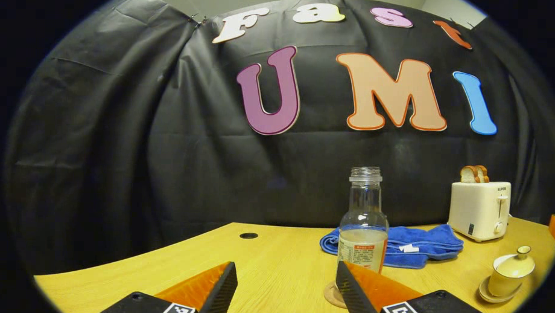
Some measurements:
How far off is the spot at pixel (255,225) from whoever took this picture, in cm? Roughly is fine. I'd estimate 62 cm.
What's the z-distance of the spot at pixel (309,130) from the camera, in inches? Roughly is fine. 24 in from the camera.
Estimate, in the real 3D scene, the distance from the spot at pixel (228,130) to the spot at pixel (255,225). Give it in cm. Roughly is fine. It's about 40 cm.
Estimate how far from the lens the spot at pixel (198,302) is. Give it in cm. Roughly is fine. Around 7 cm.
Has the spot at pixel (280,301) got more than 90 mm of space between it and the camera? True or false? True.
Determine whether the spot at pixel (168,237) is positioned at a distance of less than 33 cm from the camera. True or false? False.
